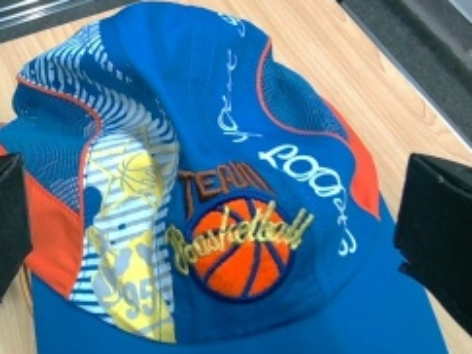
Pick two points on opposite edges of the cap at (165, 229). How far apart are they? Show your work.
Actual size ≈ 14.6 cm
Edge pixels: (32, 273), (372, 163)
Apparent size = √((372 − 32)² + (273 − 163)²) = 357 px
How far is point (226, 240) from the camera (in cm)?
12.3
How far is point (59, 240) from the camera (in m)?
0.164
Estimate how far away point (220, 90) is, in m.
0.175
